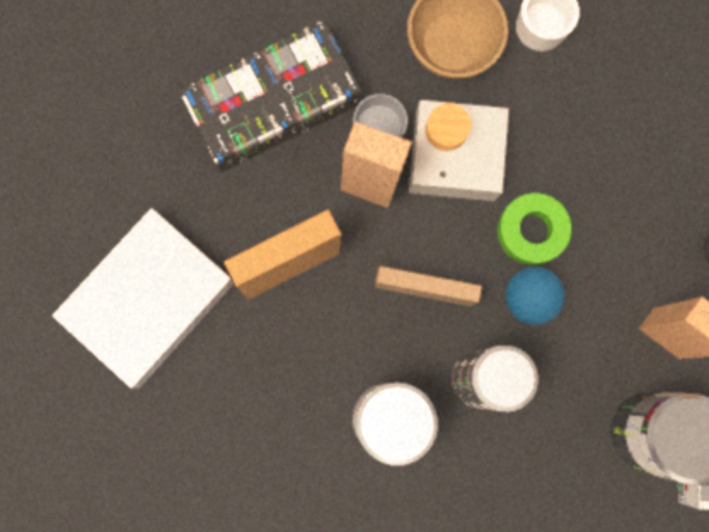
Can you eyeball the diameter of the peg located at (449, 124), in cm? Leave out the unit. 4.0
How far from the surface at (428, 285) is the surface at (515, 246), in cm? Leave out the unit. 9.9
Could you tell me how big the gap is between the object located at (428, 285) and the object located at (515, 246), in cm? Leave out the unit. 4.9
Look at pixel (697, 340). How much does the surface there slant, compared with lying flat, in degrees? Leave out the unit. 89
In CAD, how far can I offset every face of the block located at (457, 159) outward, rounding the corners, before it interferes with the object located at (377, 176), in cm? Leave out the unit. 1.2
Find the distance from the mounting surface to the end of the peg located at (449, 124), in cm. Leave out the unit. 2.0
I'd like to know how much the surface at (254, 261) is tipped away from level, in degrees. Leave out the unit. 0
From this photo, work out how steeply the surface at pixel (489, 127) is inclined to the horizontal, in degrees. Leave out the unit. 0
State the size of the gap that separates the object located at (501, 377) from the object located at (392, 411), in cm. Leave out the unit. 3.5
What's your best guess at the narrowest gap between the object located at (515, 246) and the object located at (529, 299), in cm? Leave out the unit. 0.7
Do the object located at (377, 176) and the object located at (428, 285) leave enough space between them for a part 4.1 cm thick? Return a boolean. true
